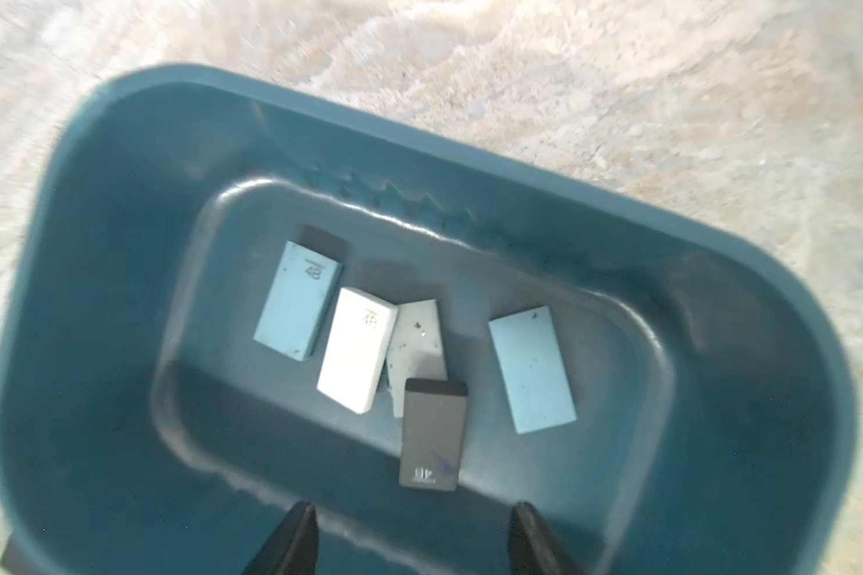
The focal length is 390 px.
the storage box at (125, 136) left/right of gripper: Left.
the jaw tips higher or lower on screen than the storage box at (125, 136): Lower.
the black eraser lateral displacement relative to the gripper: Right 6 mm.
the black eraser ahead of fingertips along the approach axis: 56 mm.
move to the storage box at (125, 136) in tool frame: Left 101 mm; up 76 mm; forward 80 mm.
